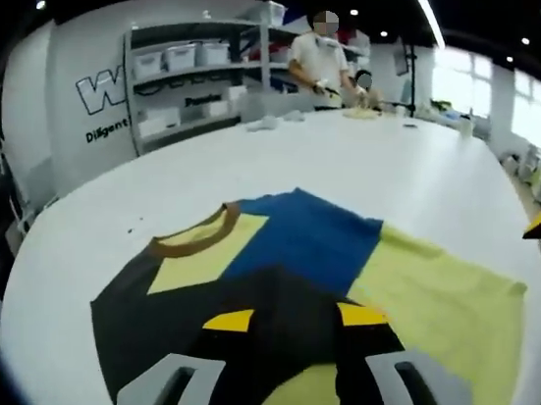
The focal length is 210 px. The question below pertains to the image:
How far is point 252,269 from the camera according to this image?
19.7 cm

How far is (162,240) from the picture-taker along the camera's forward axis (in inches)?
9.55

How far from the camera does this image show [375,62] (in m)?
3.96

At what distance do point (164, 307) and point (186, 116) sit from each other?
2.61m

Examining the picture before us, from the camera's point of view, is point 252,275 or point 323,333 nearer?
point 323,333

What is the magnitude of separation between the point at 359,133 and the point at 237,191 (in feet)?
1.84

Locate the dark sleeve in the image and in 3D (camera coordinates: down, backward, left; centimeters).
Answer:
(279, 311), at (8.6, -14.9, -0.5)

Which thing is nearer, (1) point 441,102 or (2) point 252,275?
(2) point 252,275

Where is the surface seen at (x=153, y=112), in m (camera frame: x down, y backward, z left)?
(-0.899, -1.704, 1.180)

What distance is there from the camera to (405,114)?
1.36m

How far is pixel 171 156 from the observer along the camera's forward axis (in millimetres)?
635

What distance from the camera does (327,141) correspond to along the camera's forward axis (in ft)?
1.97

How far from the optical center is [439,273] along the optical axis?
0.515 ft

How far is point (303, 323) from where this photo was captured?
0.14m

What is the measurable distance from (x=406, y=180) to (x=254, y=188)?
0.29m

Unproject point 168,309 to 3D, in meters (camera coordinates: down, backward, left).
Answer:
(0.096, -0.158, 0.097)

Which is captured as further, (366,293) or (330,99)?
(330,99)

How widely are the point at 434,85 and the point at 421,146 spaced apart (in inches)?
195.97
